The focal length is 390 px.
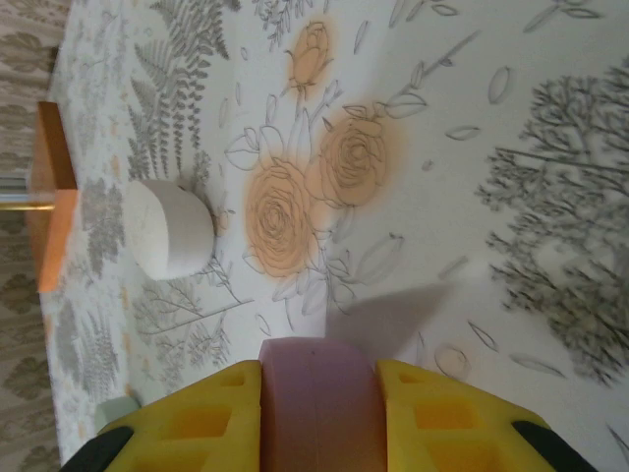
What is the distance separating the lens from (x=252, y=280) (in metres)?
0.158

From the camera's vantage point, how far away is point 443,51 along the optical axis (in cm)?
9.1

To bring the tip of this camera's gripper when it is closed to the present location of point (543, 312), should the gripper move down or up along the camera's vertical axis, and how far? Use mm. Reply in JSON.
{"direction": "up", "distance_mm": 20}

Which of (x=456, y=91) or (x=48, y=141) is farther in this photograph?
(x=48, y=141)

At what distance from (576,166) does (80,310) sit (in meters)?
0.455

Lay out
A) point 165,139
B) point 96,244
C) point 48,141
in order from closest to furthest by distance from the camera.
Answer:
point 165,139
point 96,244
point 48,141

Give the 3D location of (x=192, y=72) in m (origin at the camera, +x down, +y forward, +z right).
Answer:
(-0.079, 0.185, -0.061)

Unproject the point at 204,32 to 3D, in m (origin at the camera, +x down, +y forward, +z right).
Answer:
(-0.092, 0.173, -0.051)

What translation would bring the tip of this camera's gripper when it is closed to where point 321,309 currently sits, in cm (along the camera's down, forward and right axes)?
(-1.1, 3.6, 0.0)

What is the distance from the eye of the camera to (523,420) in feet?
0.208

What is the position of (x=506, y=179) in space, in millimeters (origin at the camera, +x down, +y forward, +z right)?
(-12, 83, 41)

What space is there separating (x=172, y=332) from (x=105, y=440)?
173 millimetres

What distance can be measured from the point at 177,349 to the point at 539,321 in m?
0.194

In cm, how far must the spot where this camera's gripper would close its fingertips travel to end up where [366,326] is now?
2.7

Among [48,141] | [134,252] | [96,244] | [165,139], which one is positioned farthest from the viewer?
[48,141]

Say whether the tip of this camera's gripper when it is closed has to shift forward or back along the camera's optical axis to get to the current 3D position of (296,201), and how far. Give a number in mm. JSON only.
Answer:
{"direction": "forward", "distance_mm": 41}

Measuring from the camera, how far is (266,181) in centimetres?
14.7

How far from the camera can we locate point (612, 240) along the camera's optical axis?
7.0 cm

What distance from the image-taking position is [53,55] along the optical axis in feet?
1.373

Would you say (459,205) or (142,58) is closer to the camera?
(459,205)

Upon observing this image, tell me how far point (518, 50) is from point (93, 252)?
36.1cm

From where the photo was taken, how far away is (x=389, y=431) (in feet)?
0.217

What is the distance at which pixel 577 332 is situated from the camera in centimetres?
7.5

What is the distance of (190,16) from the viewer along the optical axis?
18.2 cm

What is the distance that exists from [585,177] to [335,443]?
69 millimetres

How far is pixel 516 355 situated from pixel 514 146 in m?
0.046
